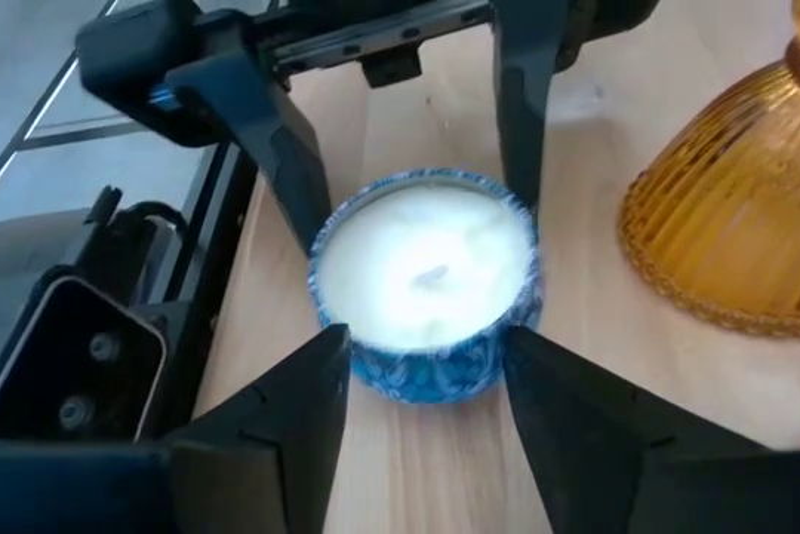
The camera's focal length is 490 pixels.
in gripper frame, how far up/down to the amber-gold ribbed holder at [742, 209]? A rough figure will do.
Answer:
0.03 meters up.
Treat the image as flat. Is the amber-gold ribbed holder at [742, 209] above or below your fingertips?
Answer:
Above.
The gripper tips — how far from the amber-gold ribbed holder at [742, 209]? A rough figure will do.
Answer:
0.08 meters.
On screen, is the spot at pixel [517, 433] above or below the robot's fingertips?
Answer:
Below.
